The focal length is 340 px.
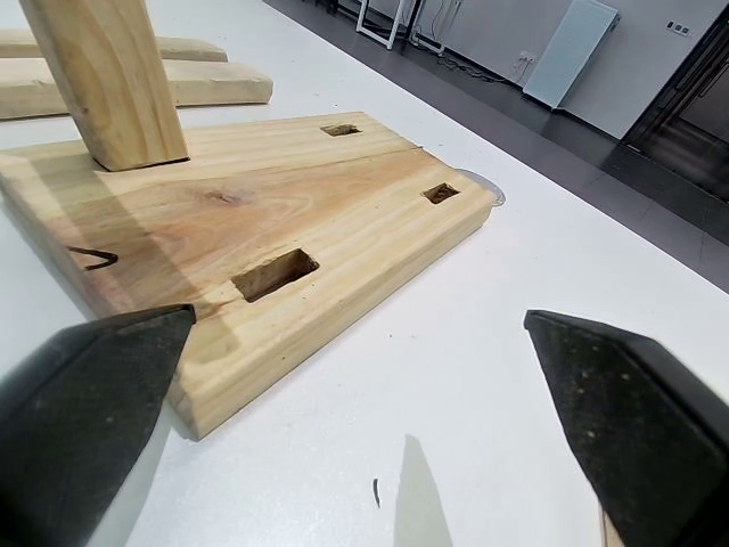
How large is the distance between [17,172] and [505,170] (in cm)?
37.4

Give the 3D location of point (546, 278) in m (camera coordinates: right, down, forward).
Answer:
(0.125, -0.010, 0.237)

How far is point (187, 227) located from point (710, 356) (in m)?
0.332

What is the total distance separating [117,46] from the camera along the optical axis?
13.1 cm

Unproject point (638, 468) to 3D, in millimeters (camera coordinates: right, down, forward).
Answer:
(47, 30, 58)

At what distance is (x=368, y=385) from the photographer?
138 mm

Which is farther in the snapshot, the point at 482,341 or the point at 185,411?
the point at 482,341

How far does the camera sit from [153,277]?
121 millimetres

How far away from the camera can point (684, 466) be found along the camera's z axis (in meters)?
0.050

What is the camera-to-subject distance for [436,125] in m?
0.397

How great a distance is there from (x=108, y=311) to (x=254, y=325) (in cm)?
4.7

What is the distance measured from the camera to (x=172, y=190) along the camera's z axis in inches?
6.08

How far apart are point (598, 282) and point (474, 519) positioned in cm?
21.4

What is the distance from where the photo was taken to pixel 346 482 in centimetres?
11.2

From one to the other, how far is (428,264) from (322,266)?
80mm

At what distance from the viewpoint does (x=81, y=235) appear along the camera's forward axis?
0.409 ft

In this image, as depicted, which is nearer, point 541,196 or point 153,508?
point 153,508

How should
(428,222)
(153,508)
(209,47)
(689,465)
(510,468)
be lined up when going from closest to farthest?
(689,465) → (153,508) → (510,468) → (428,222) → (209,47)

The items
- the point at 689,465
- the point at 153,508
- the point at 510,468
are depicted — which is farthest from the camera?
the point at 510,468

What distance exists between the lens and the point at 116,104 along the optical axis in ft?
0.463

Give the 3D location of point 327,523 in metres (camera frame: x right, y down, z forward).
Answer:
(-0.011, 0.069, 0.103)

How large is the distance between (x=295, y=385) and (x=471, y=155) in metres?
0.323

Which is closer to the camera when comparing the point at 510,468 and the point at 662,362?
the point at 662,362
